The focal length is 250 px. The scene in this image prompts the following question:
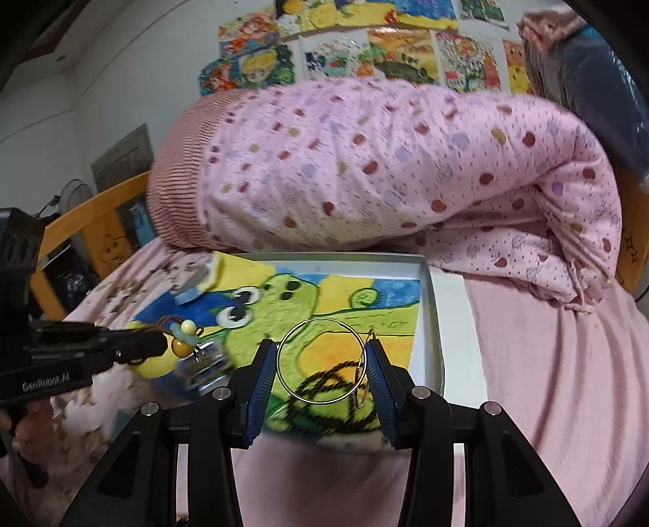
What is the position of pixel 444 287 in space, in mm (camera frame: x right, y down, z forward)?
(167, 7, 307)

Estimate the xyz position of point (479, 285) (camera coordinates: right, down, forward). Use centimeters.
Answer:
(21.7, 0.5, 29.0)

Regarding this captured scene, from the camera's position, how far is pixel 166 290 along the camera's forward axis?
0.406 metres

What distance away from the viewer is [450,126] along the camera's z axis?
0.671ft

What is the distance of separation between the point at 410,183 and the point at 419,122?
8.0 centimetres

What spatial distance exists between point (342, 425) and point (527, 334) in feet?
0.738

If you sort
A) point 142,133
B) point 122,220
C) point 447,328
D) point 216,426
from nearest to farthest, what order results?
1. point 216,426
2. point 447,328
3. point 122,220
4. point 142,133

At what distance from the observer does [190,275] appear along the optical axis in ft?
1.429

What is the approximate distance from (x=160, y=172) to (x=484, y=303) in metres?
0.652

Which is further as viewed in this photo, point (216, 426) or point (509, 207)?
point (509, 207)

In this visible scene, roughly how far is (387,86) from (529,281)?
1.218 ft

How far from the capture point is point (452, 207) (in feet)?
0.831

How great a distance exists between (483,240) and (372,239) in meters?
0.164

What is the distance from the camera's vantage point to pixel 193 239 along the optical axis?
472mm

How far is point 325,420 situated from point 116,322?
38.9 centimetres

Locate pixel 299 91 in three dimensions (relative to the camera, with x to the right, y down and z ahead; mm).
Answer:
(-39, -356, 364)

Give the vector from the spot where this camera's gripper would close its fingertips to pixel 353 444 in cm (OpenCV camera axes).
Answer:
(2.0, 7.0, 0.8)

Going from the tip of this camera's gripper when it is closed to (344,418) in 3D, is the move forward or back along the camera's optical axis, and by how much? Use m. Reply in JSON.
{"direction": "forward", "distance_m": 0.056}

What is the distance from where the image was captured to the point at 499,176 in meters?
0.205

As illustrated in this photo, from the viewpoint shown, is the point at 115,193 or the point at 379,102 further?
the point at 115,193

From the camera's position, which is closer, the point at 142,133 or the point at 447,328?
the point at 447,328

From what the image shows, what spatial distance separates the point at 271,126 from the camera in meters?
0.350

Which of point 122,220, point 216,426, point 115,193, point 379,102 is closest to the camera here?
point 216,426

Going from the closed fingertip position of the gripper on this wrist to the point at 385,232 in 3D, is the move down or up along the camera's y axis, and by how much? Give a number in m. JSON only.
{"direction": "up", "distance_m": 0.100}

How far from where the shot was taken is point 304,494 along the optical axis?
0.449ft

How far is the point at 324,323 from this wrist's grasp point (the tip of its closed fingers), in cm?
15.8

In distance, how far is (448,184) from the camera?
23.1 cm
